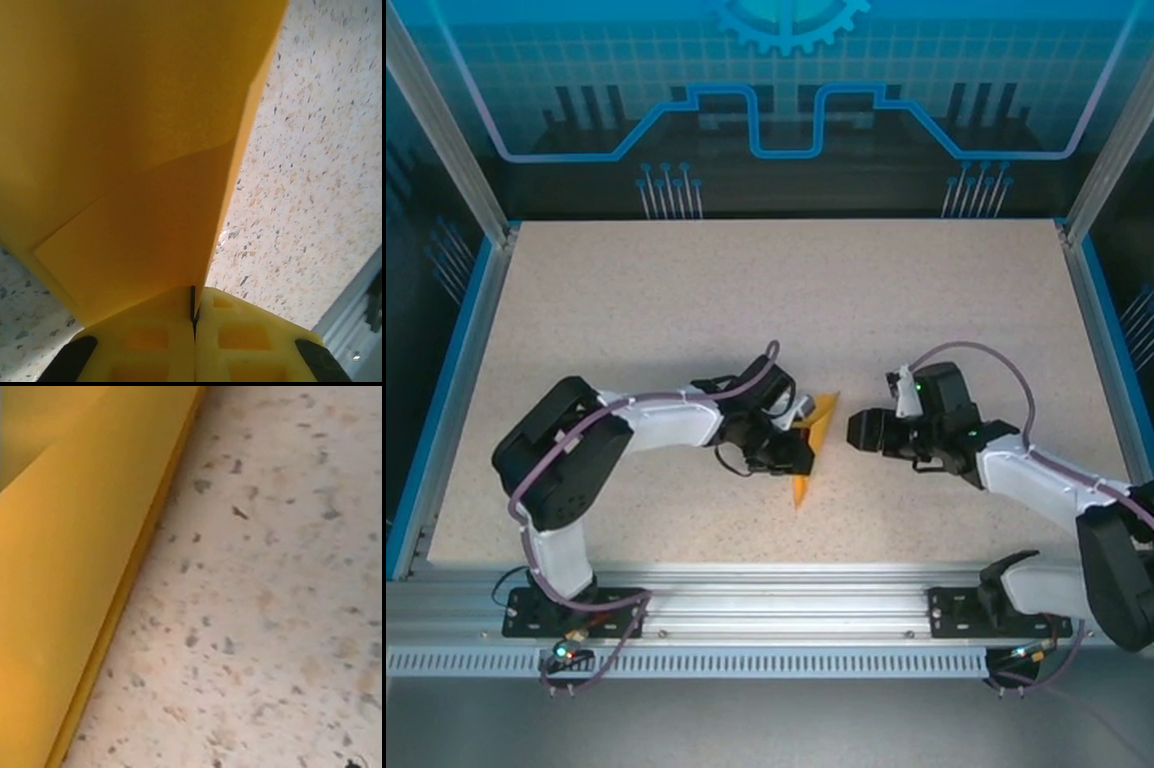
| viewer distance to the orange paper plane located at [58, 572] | 14 centimetres. |
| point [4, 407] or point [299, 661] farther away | Point [4, 407]. |
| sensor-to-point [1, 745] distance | 16 centimetres. |
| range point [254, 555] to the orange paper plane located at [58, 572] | 4 centimetres. |
